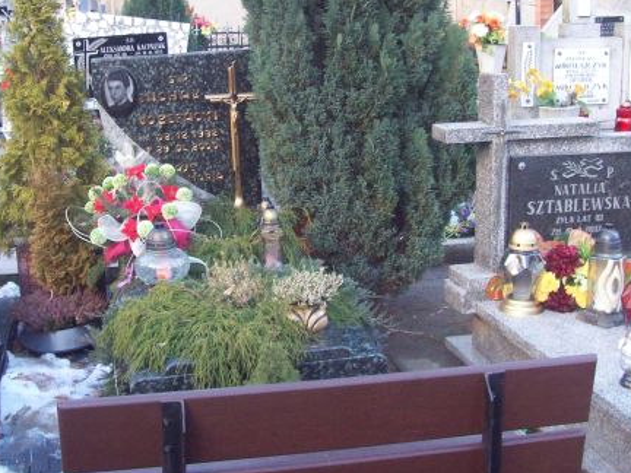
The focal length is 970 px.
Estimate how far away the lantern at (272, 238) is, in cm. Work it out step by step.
Opposite edges: (268, 201), (269, 268)
Physical size ≈ 29.2 cm
Size in the image = √((269 − 268)² + (268 − 201)²) = 67 px
Distance from the camera = focal length × physical size / size in the image = 970 × 29.2 / 67 = 422.7 cm
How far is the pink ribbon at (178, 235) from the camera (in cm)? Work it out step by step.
Opposite edges: (174, 218), (186, 249)
Physical size ≈ 14.6 cm
Size in the image = √((186 − 174)² + (249 − 218)²) = 33 px
Distance from the camera = focal length × physical size / size in the image = 970 × 14.6 / 33 = 429.2 cm
